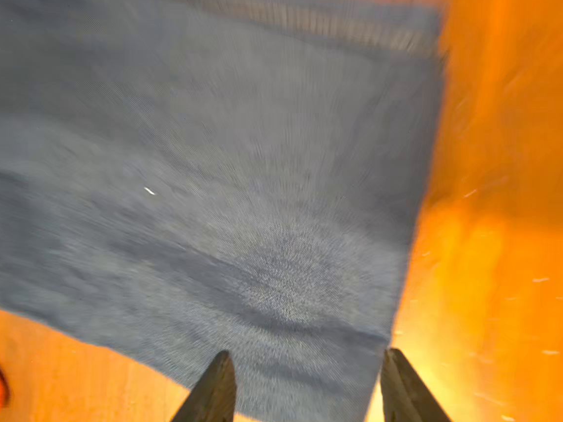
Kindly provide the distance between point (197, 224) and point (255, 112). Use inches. ~3.0in
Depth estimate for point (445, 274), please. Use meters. ~0.183m
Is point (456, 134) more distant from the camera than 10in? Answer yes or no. no
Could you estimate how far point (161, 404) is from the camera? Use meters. ~0.245m
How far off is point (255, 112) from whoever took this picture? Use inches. ~8.0in
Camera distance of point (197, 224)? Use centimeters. ~21.8cm
